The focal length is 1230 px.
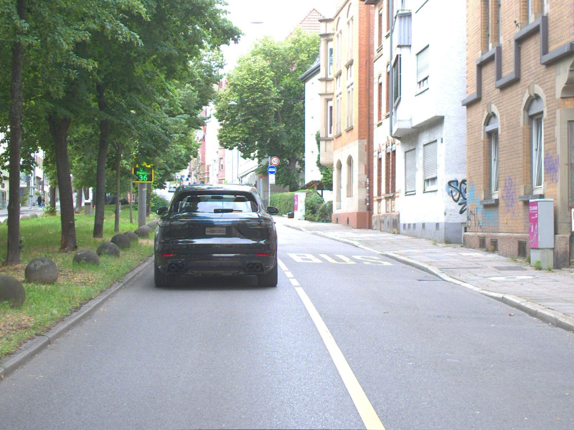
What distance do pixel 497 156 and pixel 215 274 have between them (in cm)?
1448

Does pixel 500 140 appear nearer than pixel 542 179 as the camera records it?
No

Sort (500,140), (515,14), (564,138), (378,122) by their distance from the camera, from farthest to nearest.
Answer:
(378,122) → (500,140) → (515,14) → (564,138)

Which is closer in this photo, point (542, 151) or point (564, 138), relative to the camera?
point (564, 138)

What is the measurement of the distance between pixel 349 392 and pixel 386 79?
4467 centimetres

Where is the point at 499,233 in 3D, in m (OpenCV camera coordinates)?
(5.31, 0.45, 30.87)

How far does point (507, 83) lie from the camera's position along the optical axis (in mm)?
29823

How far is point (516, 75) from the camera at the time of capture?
29.0 m

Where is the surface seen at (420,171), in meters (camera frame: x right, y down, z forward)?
(4.68, -1.52, 43.27)

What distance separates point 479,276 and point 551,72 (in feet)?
16.4

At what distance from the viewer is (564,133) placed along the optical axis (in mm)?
24822

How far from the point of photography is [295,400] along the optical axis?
9062 mm

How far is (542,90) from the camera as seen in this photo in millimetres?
26341

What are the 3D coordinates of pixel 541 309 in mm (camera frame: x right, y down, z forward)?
(3406, 1260, 16513)

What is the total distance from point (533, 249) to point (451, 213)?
10.1m

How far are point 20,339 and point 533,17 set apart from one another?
18780 mm

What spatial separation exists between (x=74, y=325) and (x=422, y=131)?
29689mm

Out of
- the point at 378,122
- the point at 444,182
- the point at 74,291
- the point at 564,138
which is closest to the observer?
the point at 74,291

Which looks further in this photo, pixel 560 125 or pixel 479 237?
pixel 479 237

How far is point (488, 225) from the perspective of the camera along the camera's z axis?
32.3 m

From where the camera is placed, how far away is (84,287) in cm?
1761

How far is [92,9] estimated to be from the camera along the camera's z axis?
2345 centimetres

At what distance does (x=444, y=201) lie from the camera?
38384mm
